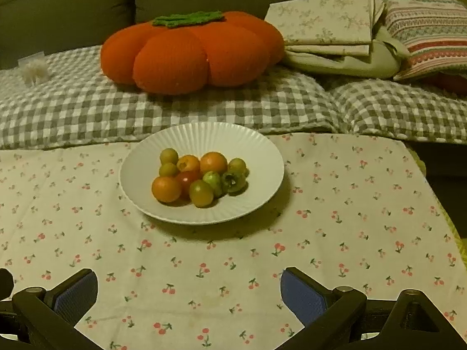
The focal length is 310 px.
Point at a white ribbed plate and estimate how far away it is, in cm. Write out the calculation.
Position in the image: (252, 147)
Endpoints: (119, 182), (284, 165)
Span in the image = √((284 - 119)² + (182 - 165)²) = 166 px
True span ≈ 21.3 cm
Distance = focal length · true span / span in the image = 310 · 21.3 / 166 = 39.8 cm
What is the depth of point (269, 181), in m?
0.378
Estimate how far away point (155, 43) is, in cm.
48.8
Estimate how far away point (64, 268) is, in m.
0.346
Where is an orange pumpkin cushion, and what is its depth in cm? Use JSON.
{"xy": [190, 51], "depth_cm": 47.1}
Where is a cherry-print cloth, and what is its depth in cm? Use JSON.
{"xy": [356, 226], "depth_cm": 34.5}
